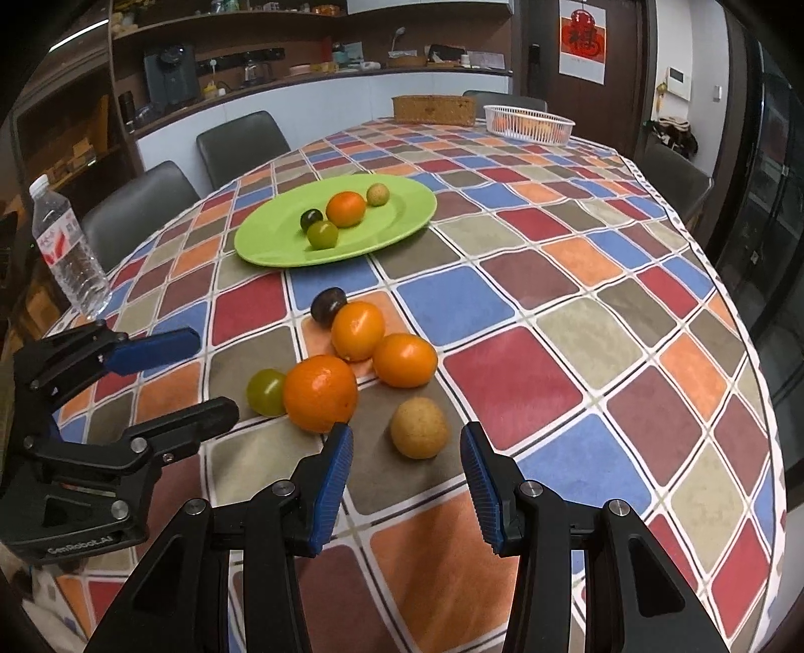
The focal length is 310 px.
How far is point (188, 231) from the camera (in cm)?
37.5
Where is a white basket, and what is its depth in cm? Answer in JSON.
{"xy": [529, 126], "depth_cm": 60.8}
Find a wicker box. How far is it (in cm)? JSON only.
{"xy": [433, 109], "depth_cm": 73.9}
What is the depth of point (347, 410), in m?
0.147
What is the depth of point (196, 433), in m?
0.100
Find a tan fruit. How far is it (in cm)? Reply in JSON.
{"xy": [418, 427], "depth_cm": 13.4}
